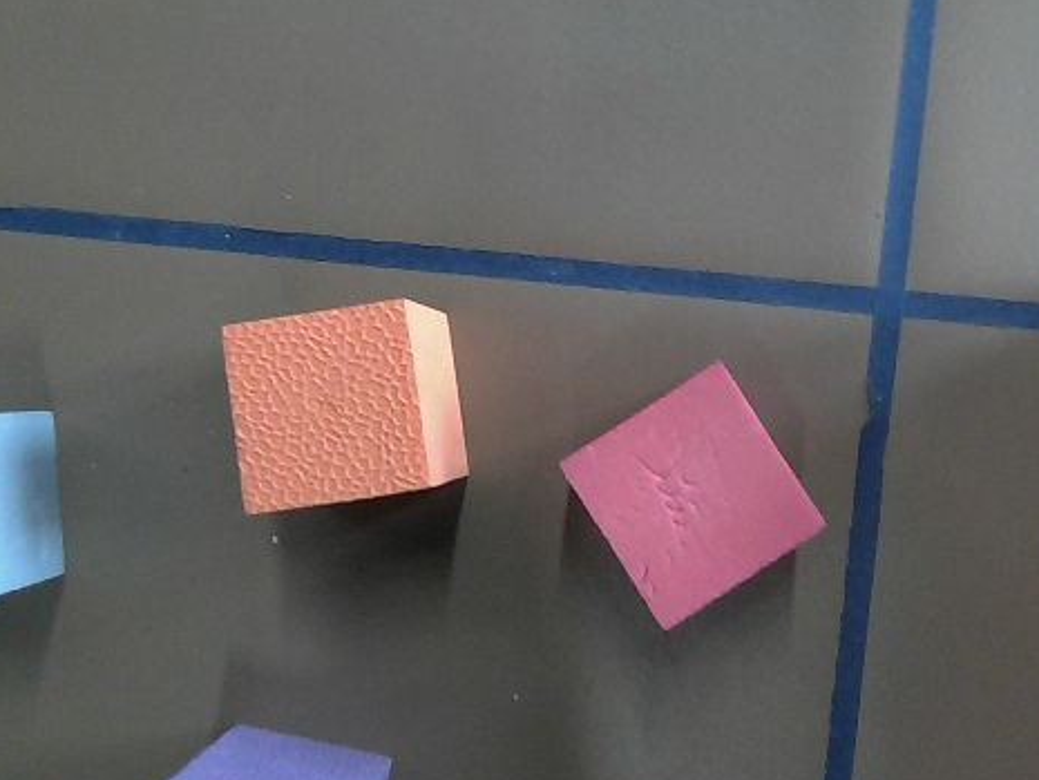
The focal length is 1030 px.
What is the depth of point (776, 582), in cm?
37.5
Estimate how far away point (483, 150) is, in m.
0.374
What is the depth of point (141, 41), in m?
0.378
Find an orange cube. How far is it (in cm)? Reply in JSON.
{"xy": [342, 392], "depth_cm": 31.9}
